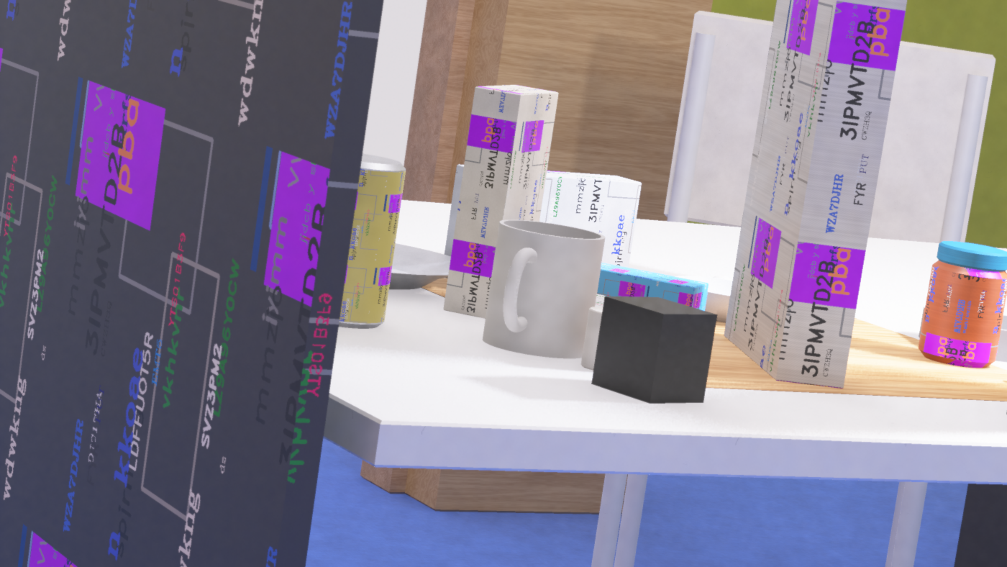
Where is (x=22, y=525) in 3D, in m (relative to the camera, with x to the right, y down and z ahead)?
(-0.354, 0.178, 2.087)

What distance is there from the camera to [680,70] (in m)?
4.523

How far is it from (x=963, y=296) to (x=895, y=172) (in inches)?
65.20

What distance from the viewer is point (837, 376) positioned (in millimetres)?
2113

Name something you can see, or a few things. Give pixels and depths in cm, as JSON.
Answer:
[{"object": "box", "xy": [497, 184], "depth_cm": 218.7}, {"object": "jar", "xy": [964, 305], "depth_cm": 230.3}]

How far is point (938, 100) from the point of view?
392.1 cm

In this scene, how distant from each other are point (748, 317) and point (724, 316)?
13.8 centimetres

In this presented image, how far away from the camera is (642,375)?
6.367 ft

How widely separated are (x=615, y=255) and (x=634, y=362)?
20.29 inches

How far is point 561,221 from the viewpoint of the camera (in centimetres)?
241.5

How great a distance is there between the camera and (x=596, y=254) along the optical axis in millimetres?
2070

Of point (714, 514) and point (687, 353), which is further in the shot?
point (714, 514)

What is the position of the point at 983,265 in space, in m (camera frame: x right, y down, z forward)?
(0.390, -0.015, 2.301)

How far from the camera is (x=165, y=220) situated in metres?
1.888

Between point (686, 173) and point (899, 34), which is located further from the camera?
point (686, 173)

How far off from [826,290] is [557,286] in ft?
0.673

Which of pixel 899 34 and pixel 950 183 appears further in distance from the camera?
pixel 950 183

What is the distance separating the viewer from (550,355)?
2062 millimetres
